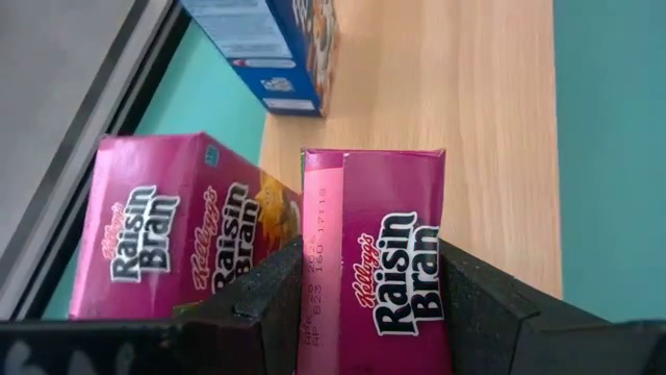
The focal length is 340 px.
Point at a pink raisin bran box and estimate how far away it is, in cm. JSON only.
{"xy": [190, 215], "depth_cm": 10.9}
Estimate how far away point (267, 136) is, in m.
0.243
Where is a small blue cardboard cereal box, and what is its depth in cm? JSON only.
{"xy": [274, 36], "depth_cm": 15.1}
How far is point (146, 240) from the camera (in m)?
0.103
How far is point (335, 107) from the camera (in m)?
0.238
